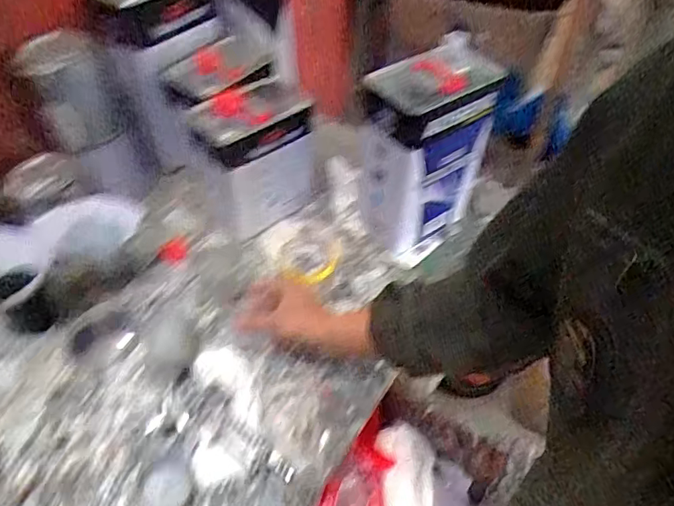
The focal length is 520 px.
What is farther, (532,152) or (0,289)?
(532,152)

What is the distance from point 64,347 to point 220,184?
303mm

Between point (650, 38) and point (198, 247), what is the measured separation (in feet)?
4.602

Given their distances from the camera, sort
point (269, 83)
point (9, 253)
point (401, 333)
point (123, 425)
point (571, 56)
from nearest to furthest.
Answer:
point (401, 333)
point (123, 425)
point (9, 253)
point (269, 83)
point (571, 56)

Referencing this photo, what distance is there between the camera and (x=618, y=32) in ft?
4.519

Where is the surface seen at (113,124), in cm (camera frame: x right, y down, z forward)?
(-32.9, -18.9, 76.6)

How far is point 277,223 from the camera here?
83.7cm

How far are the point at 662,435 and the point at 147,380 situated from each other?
55.3 centimetres

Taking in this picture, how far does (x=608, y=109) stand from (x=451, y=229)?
0.531m

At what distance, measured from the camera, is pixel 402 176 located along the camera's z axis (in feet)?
2.275

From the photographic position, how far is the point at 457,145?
70.1cm

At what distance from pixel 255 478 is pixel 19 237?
17.07 inches

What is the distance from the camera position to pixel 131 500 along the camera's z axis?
0.558 metres

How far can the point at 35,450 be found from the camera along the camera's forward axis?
59.8cm

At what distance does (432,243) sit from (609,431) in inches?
21.12

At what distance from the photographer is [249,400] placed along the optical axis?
2.032 ft

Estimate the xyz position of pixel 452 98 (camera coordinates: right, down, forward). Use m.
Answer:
(0.143, -0.191, 0.645)

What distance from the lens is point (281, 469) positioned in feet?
1.884

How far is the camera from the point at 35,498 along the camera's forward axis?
21.97 inches

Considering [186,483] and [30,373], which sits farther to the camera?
[30,373]

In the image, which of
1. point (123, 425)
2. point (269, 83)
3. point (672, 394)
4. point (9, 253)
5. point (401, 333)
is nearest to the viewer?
point (672, 394)

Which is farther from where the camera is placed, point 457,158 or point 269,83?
point 269,83

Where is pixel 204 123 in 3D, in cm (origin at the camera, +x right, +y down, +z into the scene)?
(-19.4, -19.0, 76.7)
